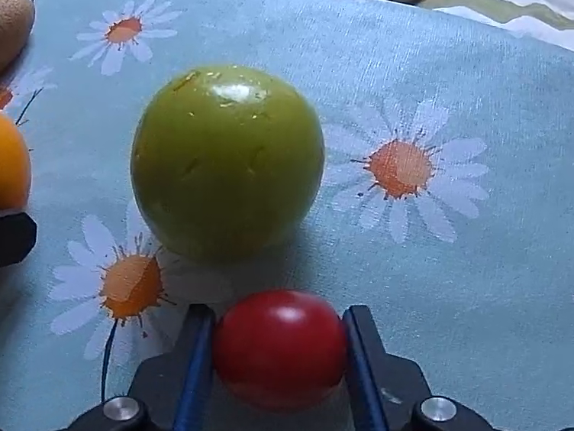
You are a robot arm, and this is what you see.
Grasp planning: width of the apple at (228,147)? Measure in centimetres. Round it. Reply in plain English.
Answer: A gripper closing on the apple at (228,147) needs an opening of about 5 centimetres.
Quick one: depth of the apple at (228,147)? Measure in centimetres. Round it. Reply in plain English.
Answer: The camera is separated from the apple at (228,147) by 11 centimetres.
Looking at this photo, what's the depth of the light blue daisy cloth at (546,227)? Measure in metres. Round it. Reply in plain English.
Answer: The light blue daisy cloth at (546,227) lies at roughly 0.14 metres from the camera.
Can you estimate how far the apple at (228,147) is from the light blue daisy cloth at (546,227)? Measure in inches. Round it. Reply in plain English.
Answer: The distance of the light blue daisy cloth at (546,227) from the apple at (228,147) is about 4 inches.
